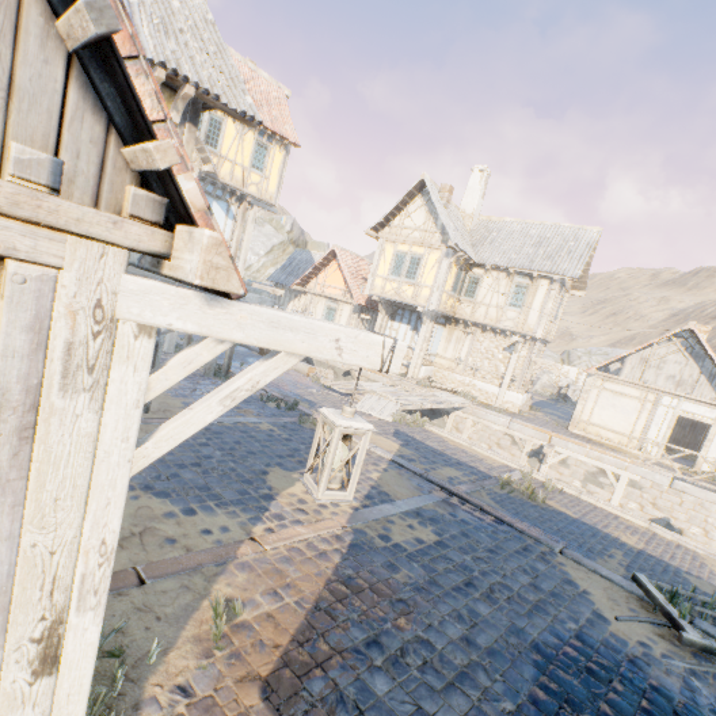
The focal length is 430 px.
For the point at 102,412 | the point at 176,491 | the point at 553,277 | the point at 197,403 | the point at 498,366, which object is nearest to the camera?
the point at 102,412

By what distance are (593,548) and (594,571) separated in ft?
3.91

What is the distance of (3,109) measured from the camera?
4.72ft

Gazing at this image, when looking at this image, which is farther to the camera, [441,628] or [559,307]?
[559,307]

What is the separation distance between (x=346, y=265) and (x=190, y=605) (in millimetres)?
23834

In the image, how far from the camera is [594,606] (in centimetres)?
589

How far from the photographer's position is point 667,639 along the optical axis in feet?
18.4

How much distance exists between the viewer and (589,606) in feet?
19.2

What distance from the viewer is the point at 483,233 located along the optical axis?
25193 millimetres

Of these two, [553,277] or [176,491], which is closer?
[176,491]

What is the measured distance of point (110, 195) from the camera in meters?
1.73

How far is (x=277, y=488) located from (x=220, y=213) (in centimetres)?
1751

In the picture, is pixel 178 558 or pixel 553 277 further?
pixel 553 277

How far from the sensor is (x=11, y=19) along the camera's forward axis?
4.62 feet

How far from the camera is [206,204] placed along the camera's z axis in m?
1.81

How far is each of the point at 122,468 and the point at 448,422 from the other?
65.9ft

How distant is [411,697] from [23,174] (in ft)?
14.4

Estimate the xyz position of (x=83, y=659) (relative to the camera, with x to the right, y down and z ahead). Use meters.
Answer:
(-1.43, 1.57, 2.08)

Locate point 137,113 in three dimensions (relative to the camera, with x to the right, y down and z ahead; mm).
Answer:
(-819, -901, 1614)

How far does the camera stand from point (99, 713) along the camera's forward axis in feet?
8.43

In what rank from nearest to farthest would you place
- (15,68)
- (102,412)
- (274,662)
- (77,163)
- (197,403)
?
1. (15,68)
2. (77,163)
3. (102,412)
4. (197,403)
5. (274,662)

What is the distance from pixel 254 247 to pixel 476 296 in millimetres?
37542

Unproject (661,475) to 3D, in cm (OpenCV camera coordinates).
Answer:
(1139, 448, 1688)
